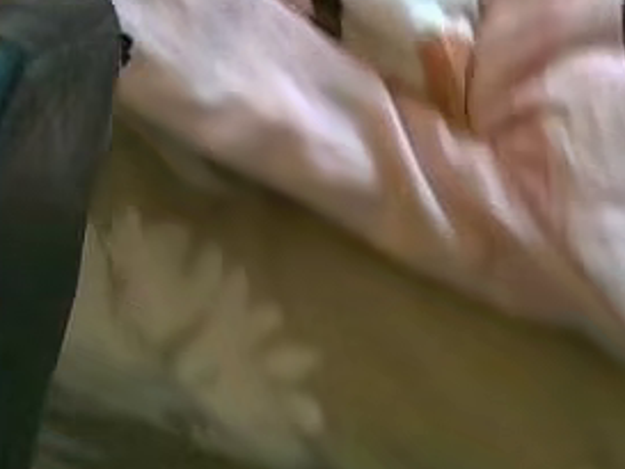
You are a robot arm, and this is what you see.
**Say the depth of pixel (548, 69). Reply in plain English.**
The camera is 21.6 cm from pixel (548, 69).

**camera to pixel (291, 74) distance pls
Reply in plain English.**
Somewhere near 21.9 cm.

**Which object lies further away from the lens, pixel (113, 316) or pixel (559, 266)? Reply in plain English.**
It would be pixel (113, 316).

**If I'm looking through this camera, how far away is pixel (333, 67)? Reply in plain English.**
Pixel (333, 67) sits about 22.3 cm away.

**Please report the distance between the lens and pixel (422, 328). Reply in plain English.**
I'd estimate 23.6 cm.

